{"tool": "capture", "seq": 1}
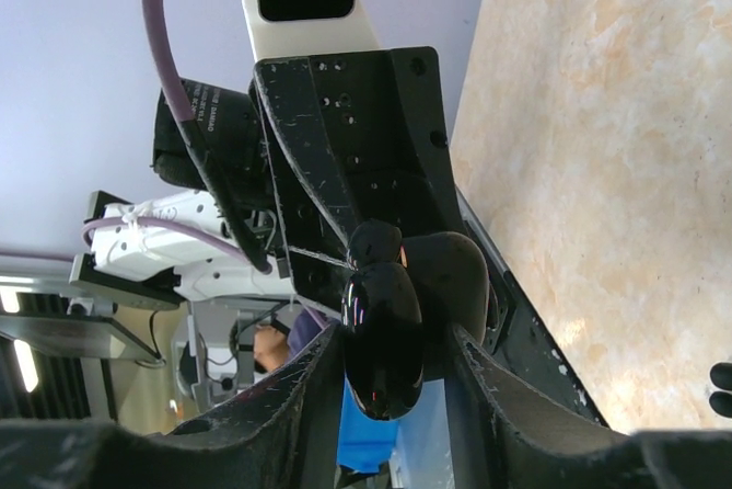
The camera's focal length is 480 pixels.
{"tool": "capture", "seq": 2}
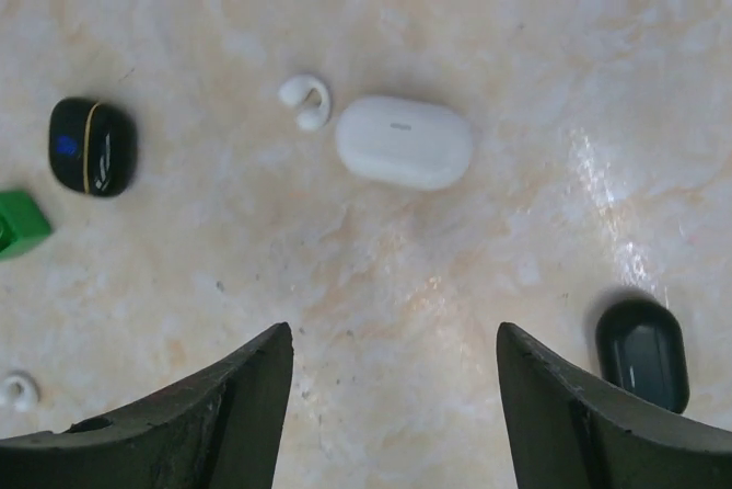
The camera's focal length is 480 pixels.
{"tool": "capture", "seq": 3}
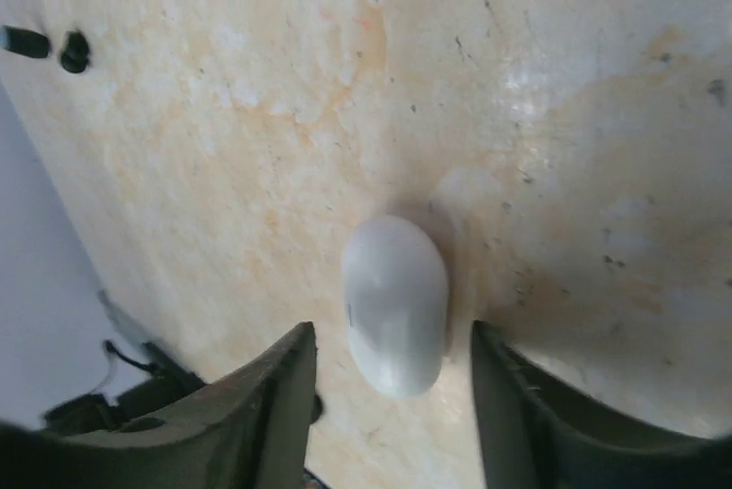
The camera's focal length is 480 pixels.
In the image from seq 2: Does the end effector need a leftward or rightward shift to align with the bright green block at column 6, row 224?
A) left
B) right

A)

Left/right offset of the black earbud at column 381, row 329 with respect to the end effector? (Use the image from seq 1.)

Left: 3 millimeters.

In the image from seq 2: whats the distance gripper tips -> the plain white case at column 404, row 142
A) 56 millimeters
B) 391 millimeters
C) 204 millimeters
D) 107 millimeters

D)

